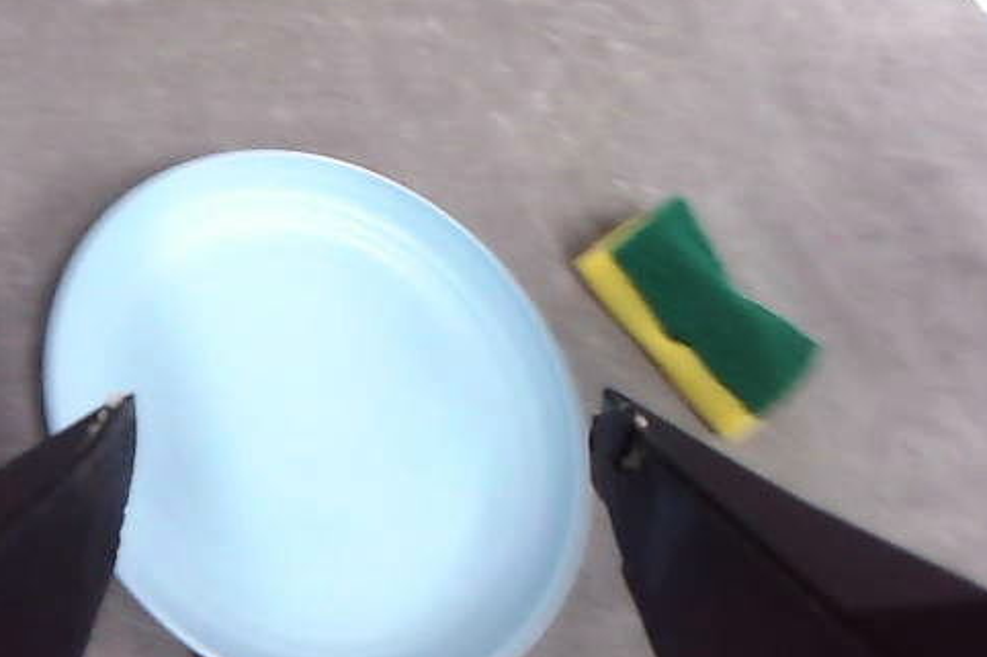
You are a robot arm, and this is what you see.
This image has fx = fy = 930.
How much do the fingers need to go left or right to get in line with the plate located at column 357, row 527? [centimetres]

0.4 left

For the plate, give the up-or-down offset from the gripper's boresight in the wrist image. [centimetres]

14.1 down

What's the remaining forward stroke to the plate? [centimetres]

16.8

